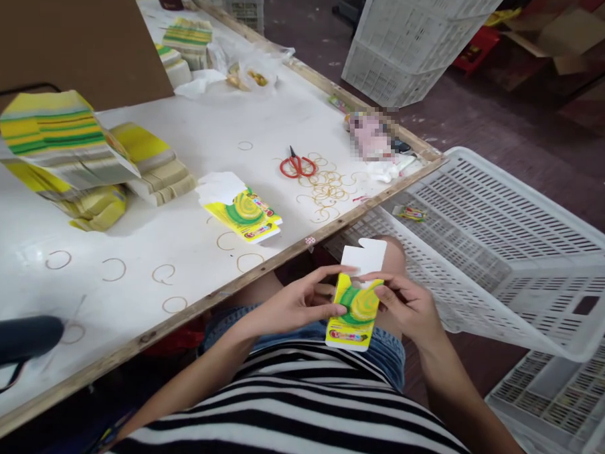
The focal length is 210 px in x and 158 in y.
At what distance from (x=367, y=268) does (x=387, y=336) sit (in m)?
0.221

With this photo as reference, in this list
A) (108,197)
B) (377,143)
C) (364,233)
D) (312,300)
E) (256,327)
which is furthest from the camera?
(364,233)

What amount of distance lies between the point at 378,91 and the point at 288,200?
1.630m

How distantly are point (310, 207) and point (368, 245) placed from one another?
0.183m

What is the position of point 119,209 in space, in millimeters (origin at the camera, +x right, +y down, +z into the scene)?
(-319, -40, 371)

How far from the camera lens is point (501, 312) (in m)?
0.460

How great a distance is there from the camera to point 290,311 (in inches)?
9.68

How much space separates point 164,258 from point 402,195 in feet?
2.944

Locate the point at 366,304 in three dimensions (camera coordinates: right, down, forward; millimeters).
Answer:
(80, 129, 269)

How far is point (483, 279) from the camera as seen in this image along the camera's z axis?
79.1 centimetres

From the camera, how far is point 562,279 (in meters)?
0.649

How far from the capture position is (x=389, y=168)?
48.8 centimetres

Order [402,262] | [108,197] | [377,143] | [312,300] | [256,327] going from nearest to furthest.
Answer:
[256,327]
[312,300]
[108,197]
[402,262]
[377,143]

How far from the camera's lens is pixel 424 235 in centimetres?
82.4

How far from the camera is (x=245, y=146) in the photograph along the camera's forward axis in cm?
49.2

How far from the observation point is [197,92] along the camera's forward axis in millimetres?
535

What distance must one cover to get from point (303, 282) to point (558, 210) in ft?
2.600

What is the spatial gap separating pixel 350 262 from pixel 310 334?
20.9cm

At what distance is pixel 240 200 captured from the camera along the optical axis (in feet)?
1.170

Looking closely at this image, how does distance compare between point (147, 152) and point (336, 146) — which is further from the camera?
point (336, 146)

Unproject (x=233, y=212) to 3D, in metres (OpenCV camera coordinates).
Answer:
(-0.110, -0.031, 0.342)

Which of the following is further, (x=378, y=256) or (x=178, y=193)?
(x=178, y=193)

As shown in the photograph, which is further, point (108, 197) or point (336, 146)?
point (336, 146)
